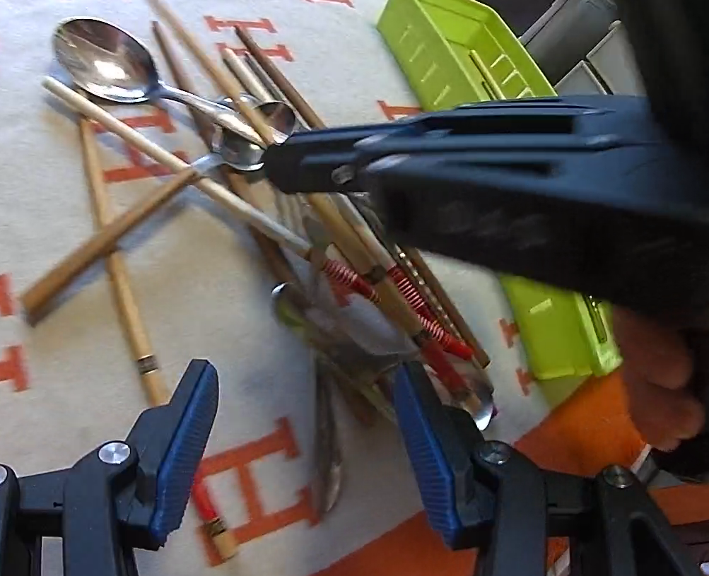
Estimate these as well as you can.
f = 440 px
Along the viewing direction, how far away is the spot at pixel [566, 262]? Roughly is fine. 7 centimeters
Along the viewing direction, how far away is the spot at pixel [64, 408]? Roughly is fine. 12 centimeters
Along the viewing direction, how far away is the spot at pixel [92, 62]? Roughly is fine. 16 centimeters
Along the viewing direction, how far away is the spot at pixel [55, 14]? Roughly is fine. 17 centimeters
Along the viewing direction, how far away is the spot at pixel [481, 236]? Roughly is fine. 8 centimeters
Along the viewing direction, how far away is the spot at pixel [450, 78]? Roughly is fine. 24 centimeters
